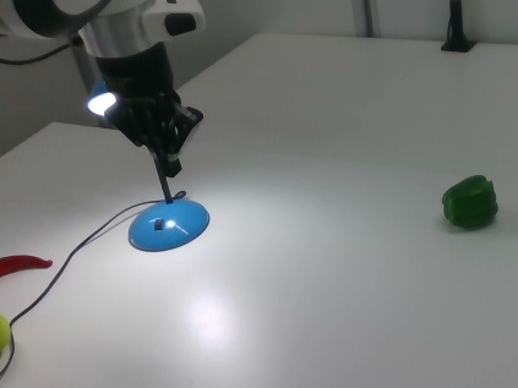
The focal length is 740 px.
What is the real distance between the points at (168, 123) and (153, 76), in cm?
6.6
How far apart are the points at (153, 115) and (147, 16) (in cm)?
12.2
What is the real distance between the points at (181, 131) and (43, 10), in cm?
22.8
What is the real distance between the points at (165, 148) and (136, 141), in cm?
4.2
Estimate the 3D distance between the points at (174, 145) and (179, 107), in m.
0.050
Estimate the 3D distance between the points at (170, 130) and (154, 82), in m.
0.082
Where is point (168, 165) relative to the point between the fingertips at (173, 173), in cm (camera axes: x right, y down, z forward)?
0.0, -0.8, -2.1
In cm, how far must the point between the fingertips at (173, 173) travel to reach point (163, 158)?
3.3
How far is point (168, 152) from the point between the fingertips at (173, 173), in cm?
4.0
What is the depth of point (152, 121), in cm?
85.7
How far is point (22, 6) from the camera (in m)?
0.654
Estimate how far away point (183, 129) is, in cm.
85.4
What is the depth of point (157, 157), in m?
0.905
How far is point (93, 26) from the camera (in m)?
0.763
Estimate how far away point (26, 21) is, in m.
0.663
